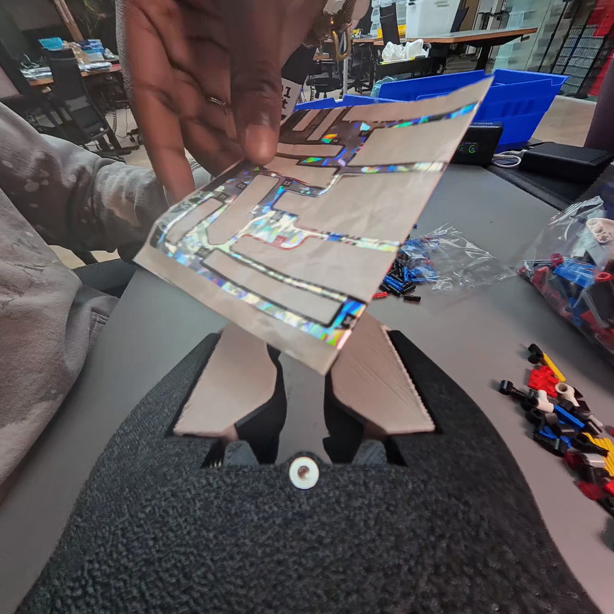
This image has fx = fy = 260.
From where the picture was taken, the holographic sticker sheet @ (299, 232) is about 0.085 metres away.
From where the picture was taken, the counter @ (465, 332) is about 0.229 metres away.
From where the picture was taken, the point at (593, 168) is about 0.382 metres away.
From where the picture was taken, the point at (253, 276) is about 0.079 metres away.
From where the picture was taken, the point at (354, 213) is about 0.081 metres away.
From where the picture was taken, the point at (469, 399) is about 0.071 metres away.
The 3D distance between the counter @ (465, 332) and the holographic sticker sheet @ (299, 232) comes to 0.209 metres.
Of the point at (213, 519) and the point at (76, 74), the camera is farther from the point at (76, 74).
